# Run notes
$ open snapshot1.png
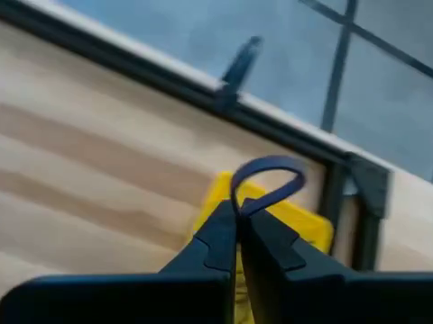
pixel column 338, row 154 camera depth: 33.8cm
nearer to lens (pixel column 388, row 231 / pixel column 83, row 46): pixel column 83, row 46
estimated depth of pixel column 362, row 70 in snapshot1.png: 168.3cm
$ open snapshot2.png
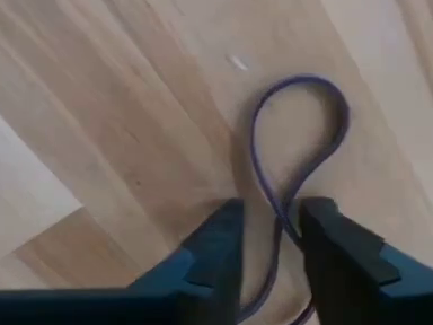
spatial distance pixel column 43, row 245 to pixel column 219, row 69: 7.8cm
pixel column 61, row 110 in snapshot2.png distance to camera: 10.0cm
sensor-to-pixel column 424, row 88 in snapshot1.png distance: 184.5cm
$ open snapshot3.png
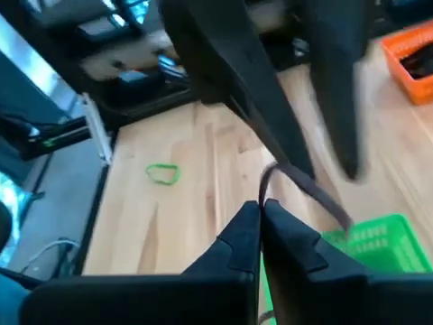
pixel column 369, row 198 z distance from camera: 35.5cm
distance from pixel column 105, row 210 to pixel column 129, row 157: 11.8cm
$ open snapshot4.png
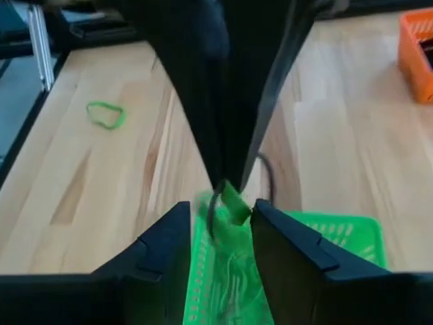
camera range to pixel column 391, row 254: 28.1cm
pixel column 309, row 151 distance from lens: 35.3cm
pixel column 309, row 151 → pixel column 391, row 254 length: 13.3cm
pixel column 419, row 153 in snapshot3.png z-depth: 36.3cm
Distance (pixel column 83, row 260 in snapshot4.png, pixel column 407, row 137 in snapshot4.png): 39.2cm
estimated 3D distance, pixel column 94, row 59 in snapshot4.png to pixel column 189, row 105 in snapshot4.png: 50.0cm
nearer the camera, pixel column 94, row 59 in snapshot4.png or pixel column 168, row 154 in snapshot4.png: pixel column 168, row 154 in snapshot4.png
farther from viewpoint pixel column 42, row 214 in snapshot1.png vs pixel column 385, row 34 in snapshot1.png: pixel column 385, row 34 in snapshot1.png
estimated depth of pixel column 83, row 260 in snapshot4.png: 31.9cm
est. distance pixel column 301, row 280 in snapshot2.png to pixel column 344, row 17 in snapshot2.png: 7.8cm
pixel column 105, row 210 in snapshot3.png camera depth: 53.6cm
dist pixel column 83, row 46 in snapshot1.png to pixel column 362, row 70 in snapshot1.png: 175.7cm
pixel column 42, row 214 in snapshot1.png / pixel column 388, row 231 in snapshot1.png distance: 36.6cm
